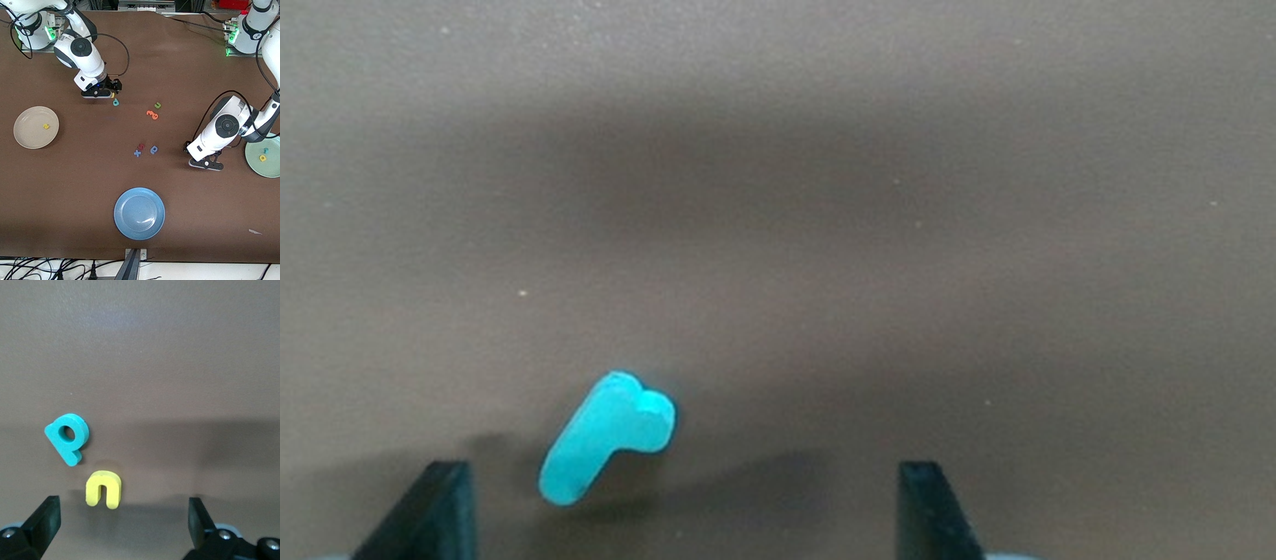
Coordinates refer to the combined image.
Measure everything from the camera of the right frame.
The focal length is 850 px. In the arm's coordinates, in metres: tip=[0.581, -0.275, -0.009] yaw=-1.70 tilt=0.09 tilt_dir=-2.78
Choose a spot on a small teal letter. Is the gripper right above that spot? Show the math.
Small teal letter: at (606, 435)
Where the gripper would land: (685, 489)
Error right in the image ~ -0.014 m
Error up in the image ~ 0.015 m
Image right, in the arm's axes = (cos(yaw), sin(yaw)) = (cos(-1.70), sin(-1.70)) = (-0.129, -0.992)
Image up, in the arm's axes = (-sin(yaw), cos(yaw)) = (0.992, -0.129)
Move = error right * image right + error up * image up = -0.014 * (-0.129, -0.992) + 0.015 * (0.992, -0.129) = (0.017, 0.012) m
New position = tip + move = (0.581, -0.275) + (0.017, 0.012) = (0.598, -0.263) m
Length of the move = sqrt(0.017**2 + 0.012**2) = 0.021 m
Lined up (within 0.02 m)? 0.021 >= 0.02, so no
